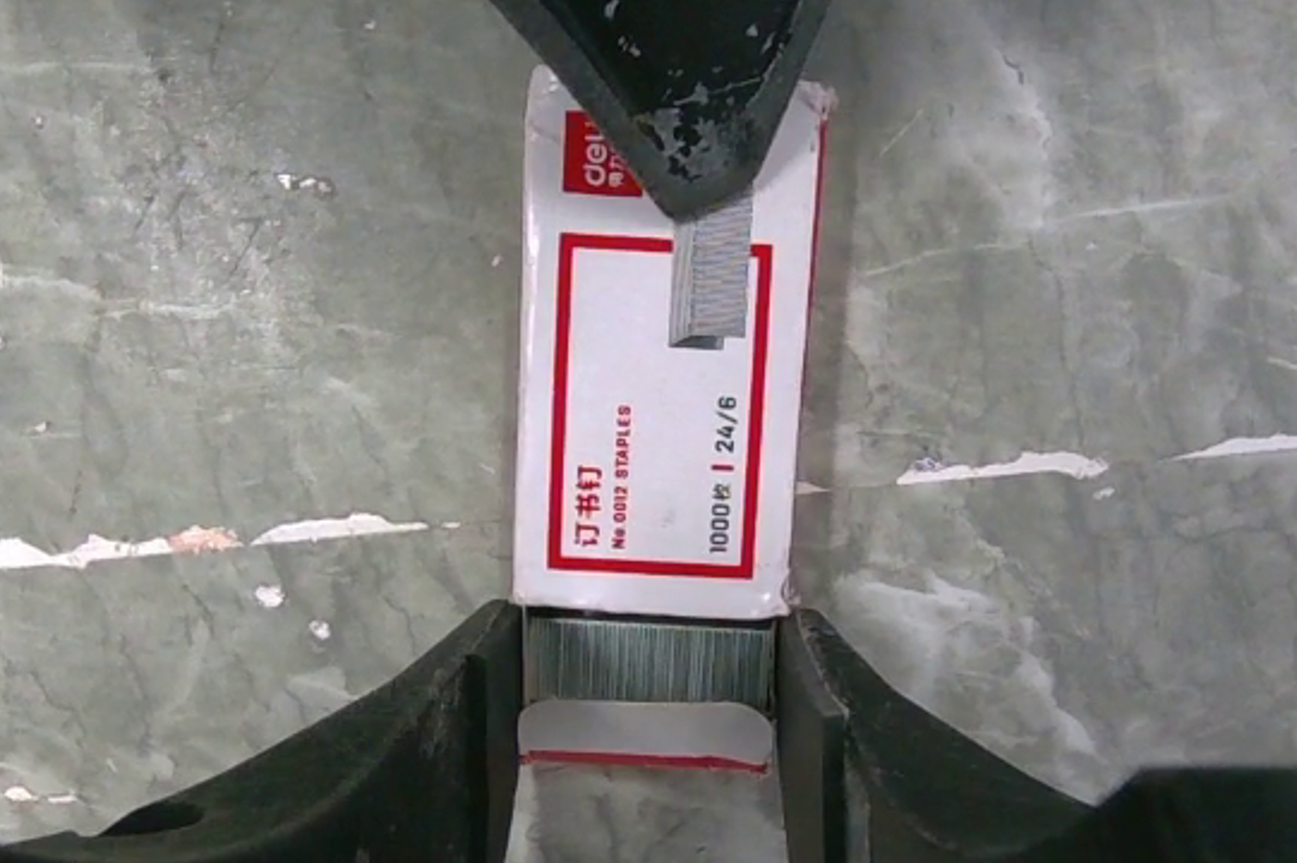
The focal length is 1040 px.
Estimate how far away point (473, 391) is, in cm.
14.9
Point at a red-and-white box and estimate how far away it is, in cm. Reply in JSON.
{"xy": [655, 420], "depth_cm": 14.5}
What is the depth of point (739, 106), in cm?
11.9
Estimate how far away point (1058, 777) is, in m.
0.159
